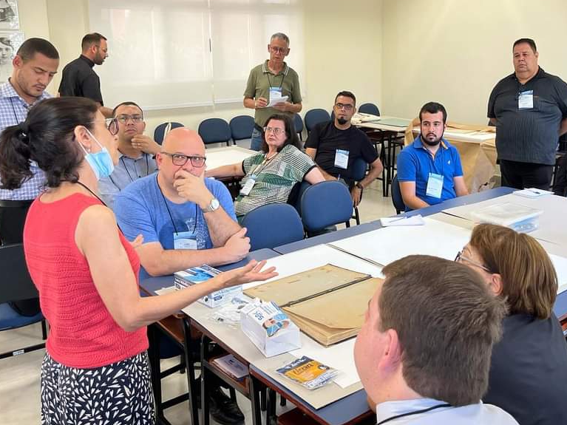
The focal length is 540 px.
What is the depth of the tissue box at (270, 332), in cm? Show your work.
Opposite edges: (249, 303), (291, 351)
Physical span ≈ 18.9 cm
Span in the image = √((291 - 249)² + (351 - 303)²) = 64 px
Depth = focal length × physical span / span in the image = 540 × 18.9 / 64 = 159.5 cm
